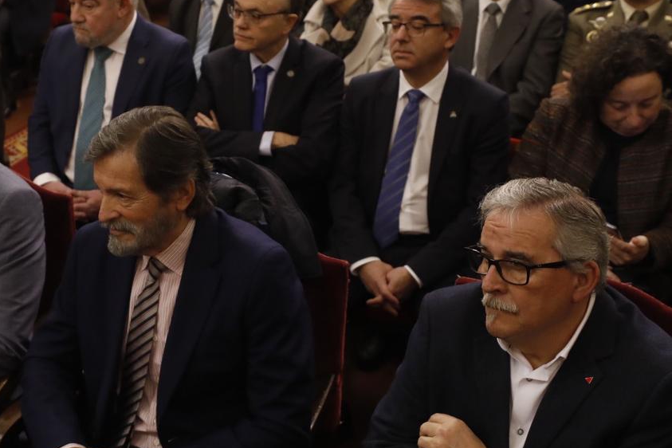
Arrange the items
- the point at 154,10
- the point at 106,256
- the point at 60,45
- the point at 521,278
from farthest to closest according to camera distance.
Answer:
the point at 154,10 > the point at 60,45 > the point at 106,256 > the point at 521,278

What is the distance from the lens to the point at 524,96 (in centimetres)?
370

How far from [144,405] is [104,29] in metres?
1.48

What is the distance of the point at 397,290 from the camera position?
283 cm

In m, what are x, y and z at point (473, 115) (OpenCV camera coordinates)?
(0.40, -0.32, 2.90)

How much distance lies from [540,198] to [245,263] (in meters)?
0.62

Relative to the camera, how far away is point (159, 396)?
2041mm

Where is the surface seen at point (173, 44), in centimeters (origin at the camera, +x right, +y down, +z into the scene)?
(-56, -62, 325)

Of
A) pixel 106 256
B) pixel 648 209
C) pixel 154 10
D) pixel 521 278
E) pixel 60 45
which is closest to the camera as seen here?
pixel 521 278

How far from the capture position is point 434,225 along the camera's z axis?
2998mm

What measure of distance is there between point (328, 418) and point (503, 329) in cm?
53

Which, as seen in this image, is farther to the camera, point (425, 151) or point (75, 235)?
point (425, 151)

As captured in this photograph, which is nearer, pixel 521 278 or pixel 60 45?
pixel 521 278

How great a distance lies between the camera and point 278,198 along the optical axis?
7.59 feet

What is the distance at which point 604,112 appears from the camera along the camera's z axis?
2711 millimetres

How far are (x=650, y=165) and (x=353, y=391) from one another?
3.92ft

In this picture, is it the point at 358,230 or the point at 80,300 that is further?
the point at 358,230

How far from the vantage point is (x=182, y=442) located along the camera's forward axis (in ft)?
6.74

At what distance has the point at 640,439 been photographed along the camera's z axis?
1.76 meters

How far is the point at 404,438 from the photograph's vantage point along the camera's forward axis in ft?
6.29

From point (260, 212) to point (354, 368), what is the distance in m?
1.31

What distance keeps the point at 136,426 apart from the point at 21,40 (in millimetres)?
4129

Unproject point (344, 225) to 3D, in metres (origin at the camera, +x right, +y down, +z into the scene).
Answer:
(0.02, 0.01, 3.01)
